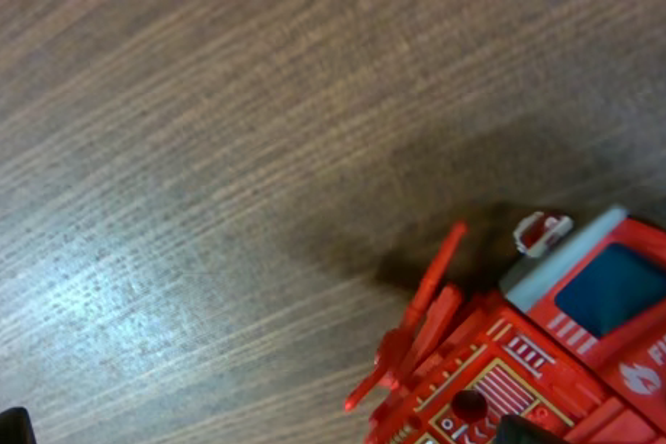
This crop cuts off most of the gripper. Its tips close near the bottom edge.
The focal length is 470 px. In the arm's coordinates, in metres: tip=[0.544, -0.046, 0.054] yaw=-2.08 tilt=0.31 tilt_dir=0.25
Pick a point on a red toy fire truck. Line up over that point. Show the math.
Red toy fire truck: at (592, 348)
Where the gripper would land: (313, 327)
Gap right in the image ≈ 0.069 m
Gap up in the image ≈ 0.011 m, after correcting for the viewing angle (in raw pixels, the point is below the landing spot)
Image right, in the arm's axes = (cos(yaw), sin(yaw)) = (cos(-2.08), sin(-2.08)) = (-0.487, -0.873)
Image up, in the arm's axes = (-sin(yaw), cos(yaw)) = (0.873, -0.487)
Move = gap right × image right + gap up × image up = 0.069 × (-0.487, -0.873) + 0.011 × (0.873, -0.487) = (-0.024, -0.066) m
Goal = tip + move = (0.544, -0.046) + (-0.024, -0.066) = (0.520, -0.112) m
Distance to move = √((-0.024)² + (-0.066)²) = 0.070 m
Lined up to begin with (within 0.02 m)? 0.070 ≥ 0.02, so no
